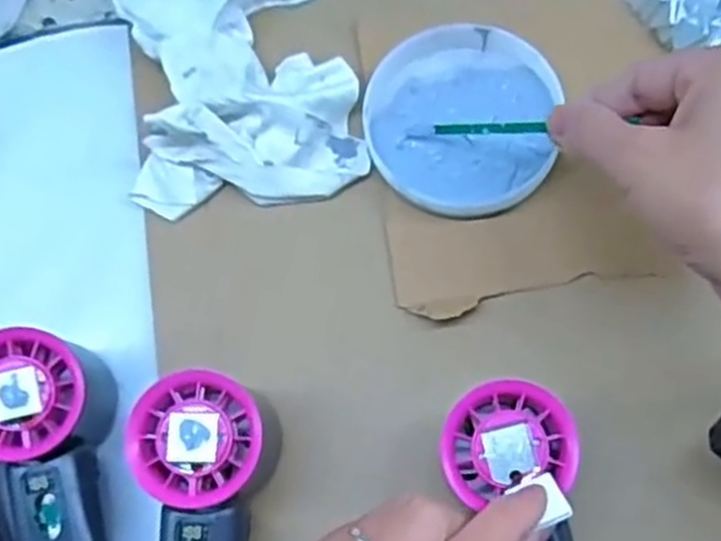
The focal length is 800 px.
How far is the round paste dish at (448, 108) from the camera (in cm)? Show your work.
Edge pixels: (362, 100), (564, 100)
True size ≈ 10.4 cm
Size in the image = 564 - 362 = 202 px
Depth = focal length × true size / size in the image = 800 × 10.4 / 202 = 41.2 cm
